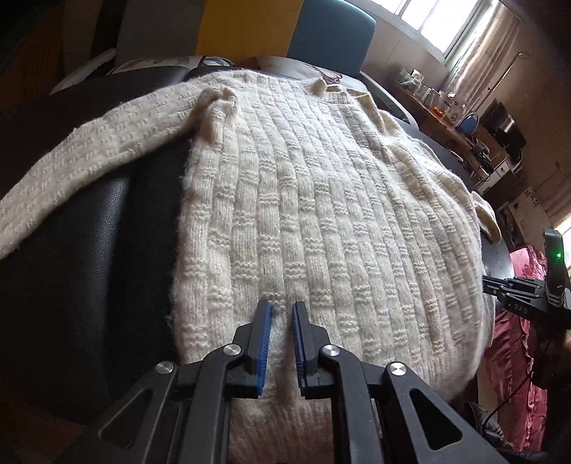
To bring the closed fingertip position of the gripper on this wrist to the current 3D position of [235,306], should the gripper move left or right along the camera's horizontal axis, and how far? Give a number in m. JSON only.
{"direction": "left", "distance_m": 0.027}

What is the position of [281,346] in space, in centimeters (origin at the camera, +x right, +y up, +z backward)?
(0.0, -5.7, -12.0)

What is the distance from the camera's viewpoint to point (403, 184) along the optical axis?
22.2cm

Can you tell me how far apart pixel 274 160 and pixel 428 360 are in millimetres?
217

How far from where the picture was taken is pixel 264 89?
25.7 centimetres

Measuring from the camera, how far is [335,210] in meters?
0.175

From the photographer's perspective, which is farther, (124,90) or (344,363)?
(124,90)

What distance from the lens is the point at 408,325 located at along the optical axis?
14.3 centimetres

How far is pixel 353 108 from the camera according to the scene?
290 millimetres

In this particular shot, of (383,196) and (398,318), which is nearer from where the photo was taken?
(398,318)

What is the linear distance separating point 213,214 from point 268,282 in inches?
2.30

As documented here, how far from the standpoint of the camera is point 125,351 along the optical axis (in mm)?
100

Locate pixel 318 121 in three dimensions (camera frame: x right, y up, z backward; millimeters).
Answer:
(47, 161, -246)

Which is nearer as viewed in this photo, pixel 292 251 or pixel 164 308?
pixel 164 308

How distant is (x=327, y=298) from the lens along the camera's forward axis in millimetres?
139

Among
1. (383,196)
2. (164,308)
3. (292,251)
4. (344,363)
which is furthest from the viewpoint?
(383,196)

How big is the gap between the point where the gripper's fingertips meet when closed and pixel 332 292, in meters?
0.036

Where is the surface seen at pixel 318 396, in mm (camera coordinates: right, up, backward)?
(14, -58, -71)

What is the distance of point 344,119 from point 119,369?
0.368m

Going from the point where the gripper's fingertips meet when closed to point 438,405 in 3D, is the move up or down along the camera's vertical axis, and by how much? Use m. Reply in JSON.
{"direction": "down", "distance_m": 0.018}

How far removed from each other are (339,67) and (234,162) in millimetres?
992

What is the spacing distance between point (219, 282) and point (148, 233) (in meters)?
0.067

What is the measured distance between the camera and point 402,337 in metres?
0.138

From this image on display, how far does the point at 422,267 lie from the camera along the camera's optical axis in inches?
6.66

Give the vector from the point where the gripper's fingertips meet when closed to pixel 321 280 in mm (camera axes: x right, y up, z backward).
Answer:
(26, 13, -12)

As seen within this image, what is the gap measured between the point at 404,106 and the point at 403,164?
4.477 ft

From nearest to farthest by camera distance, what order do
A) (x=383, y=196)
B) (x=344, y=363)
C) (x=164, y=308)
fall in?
(x=344, y=363) < (x=164, y=308) < (x=383, y=196)
